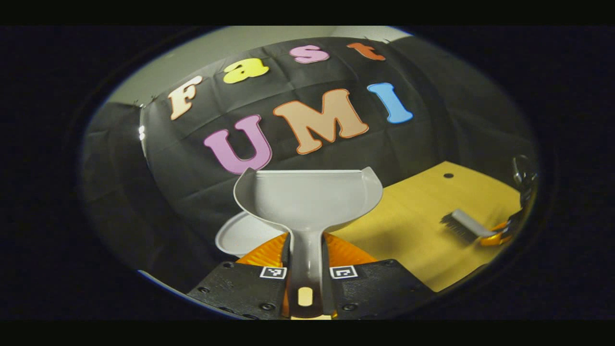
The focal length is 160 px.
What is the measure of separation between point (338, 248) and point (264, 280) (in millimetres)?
66

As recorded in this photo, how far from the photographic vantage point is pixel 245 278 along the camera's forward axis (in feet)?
0.184

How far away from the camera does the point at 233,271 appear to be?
61 millimetres

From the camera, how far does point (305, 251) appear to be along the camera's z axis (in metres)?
0.112

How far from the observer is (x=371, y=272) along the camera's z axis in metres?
0.062

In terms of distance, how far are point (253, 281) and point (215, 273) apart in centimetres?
2.4

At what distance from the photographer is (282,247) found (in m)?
0.101

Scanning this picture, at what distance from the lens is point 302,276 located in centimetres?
9.1

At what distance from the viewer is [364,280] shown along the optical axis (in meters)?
0.055

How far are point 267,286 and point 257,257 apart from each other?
39 mm

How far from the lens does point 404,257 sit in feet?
0.917

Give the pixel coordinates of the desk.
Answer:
[413,226]

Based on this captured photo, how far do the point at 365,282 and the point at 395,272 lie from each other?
2.0cm

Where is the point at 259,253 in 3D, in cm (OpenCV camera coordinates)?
(-3.5, 6.6, 9.3)

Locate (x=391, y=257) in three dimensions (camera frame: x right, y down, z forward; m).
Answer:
(0.228, 0.254, 0.306)

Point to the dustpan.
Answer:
(308, 200)
